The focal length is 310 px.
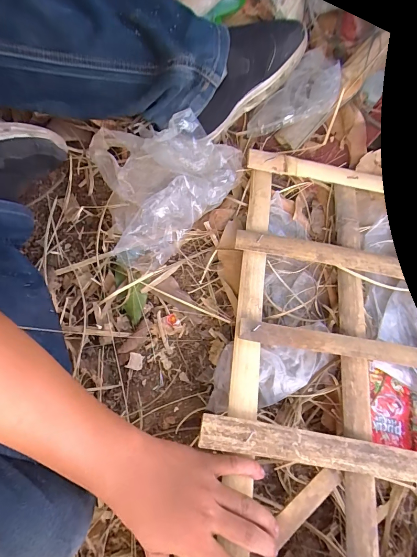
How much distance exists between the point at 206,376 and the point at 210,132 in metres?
0.365

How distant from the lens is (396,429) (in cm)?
37.0

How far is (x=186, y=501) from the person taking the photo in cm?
26.5

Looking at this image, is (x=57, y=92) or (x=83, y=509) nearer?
(x=83, y=509)

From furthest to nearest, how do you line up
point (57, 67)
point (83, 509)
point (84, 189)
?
point (84, 189), point (57, 67), point (83, 509)

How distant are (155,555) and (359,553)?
197mm

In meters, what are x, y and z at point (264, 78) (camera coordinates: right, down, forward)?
(0.091, -0.321, 0.502)

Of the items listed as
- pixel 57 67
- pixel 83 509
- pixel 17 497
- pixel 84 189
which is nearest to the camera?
pixel 17 497

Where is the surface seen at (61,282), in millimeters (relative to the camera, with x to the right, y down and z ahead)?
(-204, 5, 434)

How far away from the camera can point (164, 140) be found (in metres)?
0.432

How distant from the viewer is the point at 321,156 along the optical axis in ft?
1.728

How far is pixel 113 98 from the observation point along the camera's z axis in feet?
1.406

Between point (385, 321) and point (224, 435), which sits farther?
point (385, 321)

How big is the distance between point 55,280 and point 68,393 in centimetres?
22.9

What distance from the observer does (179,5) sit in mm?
460

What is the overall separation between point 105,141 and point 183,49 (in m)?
0.158

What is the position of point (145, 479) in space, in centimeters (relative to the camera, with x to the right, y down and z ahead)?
(-5.2, 16.6, 25.9)

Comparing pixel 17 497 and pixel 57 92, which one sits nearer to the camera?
pixel 17 497

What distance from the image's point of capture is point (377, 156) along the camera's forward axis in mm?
516

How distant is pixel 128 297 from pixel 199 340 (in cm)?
10.8

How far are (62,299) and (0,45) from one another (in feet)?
0.975

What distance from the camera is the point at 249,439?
30.9 cm

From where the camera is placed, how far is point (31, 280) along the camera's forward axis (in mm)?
397
